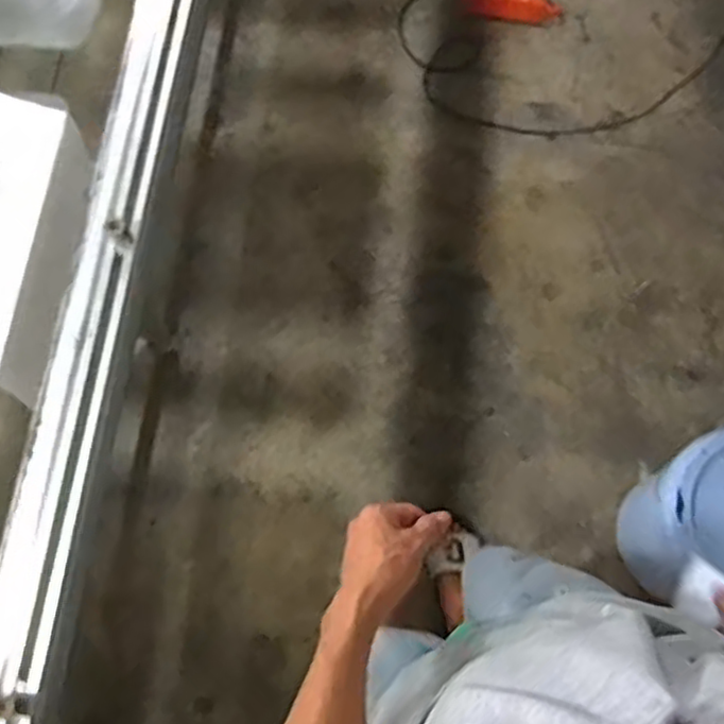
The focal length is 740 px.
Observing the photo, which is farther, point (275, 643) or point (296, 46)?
point (296, 46)

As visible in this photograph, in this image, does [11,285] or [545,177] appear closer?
[11,285]

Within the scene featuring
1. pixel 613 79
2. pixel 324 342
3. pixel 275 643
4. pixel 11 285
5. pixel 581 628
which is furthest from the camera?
pixel 613 79

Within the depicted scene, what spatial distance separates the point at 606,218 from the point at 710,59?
45.3cm

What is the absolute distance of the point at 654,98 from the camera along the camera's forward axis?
1695mm

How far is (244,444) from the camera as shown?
4.925 feet

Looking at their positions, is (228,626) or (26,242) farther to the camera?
(228,626)

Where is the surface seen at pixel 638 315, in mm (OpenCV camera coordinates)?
(584, -97, 1568)

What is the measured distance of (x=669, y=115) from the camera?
1.68 m

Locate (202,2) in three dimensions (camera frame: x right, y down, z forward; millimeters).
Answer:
(-376, -844, 1727)

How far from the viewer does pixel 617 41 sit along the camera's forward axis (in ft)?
5.75

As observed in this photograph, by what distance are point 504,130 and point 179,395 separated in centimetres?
93.6

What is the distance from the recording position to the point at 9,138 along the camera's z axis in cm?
85.5

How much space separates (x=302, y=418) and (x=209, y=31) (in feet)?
3.15

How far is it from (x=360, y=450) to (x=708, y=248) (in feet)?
2.83

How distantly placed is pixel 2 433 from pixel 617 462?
4.086ft

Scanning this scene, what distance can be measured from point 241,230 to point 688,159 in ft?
3.30

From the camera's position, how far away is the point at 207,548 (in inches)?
56.51

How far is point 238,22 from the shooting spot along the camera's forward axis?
176.9 centimetres

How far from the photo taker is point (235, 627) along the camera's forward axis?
54.47 inches

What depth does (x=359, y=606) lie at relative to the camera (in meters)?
0.57

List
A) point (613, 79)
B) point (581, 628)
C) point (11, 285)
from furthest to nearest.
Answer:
point (613, 79) → point (11, 285) → point (581, 628)

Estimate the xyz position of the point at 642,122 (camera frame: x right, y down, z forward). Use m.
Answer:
(0.639, -0.545, 1.693)
